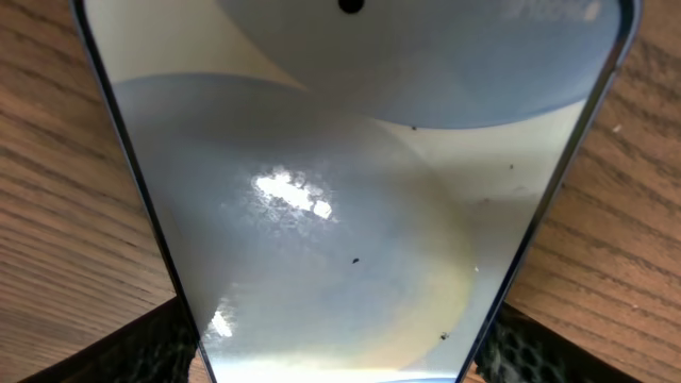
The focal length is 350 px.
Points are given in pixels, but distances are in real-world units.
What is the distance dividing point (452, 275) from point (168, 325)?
6.7cm

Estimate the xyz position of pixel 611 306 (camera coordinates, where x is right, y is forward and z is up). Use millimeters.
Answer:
(76, 97, -32)

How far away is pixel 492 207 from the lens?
0.066 metres

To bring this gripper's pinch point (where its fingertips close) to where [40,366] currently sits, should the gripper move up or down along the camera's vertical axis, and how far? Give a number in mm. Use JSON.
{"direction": "down", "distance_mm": 28}

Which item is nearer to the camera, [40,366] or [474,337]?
[474,337]

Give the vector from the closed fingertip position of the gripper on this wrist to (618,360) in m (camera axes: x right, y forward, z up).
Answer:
(0.091, 0.016, -0.021)

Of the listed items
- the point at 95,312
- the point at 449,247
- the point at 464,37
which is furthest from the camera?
the point at 95,312

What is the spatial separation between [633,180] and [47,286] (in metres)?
0.149

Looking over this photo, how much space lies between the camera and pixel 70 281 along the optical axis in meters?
0.094

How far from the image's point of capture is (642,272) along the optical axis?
0.088 metres

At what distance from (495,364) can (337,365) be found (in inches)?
1.64

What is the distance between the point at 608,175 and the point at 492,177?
3.0 centimetres

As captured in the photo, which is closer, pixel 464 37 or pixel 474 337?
pixel 464 37

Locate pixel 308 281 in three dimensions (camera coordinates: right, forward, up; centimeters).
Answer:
(-0.8, 7.8, -2.0)

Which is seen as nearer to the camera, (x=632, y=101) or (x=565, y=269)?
(x=632, y=101)

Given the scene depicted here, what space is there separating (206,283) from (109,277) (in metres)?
0.035

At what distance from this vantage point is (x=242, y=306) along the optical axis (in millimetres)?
83

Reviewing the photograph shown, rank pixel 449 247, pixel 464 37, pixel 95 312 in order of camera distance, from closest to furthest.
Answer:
pixel 464 37, pixel 449 247, pixel 95 312

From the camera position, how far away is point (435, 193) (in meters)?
0.064

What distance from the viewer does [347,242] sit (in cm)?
7.2

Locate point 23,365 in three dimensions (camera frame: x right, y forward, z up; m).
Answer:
(-0.112, 0.121, -0.061)

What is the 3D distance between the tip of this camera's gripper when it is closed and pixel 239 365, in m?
0.032

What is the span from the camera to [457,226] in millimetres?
68

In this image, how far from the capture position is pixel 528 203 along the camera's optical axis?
6.5cm

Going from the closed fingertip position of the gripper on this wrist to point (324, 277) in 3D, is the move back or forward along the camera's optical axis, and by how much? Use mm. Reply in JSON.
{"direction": "back", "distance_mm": 18}

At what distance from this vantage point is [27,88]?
63 mm

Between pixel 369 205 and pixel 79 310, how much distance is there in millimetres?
96
